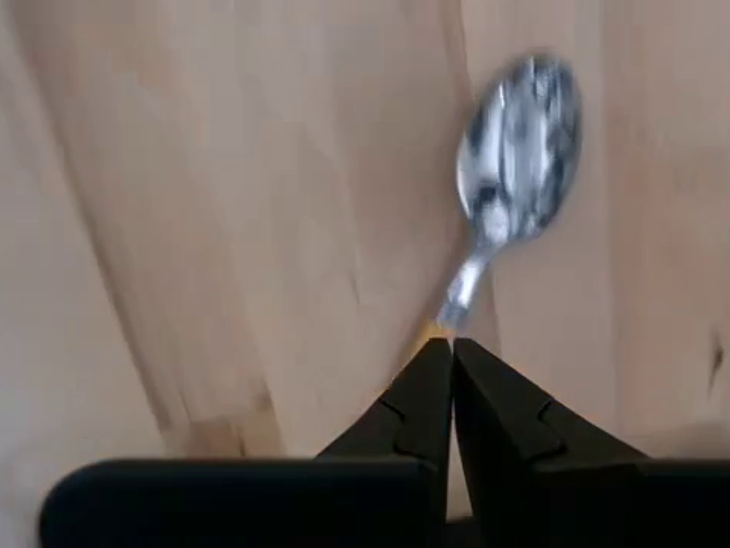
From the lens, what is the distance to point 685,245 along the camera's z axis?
0.615ft

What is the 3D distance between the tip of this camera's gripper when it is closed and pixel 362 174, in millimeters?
93

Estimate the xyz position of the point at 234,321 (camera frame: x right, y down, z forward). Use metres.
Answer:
(-0.049, 0.018, 0.194)

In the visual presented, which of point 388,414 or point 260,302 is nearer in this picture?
point 388,414

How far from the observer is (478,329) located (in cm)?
19.6

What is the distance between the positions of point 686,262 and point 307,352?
15.8 centimetres

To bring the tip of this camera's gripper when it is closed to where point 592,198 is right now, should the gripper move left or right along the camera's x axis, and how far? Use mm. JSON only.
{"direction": "right", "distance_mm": 68}

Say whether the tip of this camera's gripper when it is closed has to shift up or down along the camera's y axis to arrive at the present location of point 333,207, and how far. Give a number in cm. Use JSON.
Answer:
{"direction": "up", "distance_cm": 4.4}

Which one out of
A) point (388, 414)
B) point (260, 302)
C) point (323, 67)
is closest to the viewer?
point (388, 414)

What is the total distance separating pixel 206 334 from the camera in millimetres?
195

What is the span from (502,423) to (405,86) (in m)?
0.136

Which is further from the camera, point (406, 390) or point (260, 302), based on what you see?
point (260, 302)

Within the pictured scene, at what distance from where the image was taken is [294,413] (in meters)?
0.204

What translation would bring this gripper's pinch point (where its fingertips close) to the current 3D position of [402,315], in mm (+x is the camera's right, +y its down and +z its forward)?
(-5, -4, 86)

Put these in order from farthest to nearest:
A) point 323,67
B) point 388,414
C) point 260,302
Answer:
point 260,302 → point 323,67 → point 388,414

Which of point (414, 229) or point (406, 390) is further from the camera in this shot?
point (414, 229)

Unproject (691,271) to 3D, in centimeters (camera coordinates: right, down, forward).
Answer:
(13.4, -0.1, 19.0)

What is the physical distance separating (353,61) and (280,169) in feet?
0.148

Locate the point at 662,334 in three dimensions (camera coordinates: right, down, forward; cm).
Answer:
(12.6, 2.6, 19.7)

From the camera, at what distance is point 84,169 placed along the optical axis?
0.179m

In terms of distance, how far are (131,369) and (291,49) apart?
13.3 centimetres

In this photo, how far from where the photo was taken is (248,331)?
195mm

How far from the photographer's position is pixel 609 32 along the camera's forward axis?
0.167 meters

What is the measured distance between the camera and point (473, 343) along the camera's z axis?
0.332ft

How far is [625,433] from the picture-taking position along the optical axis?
0.687 ft

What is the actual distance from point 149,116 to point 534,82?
134 mm

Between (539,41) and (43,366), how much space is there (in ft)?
0.719
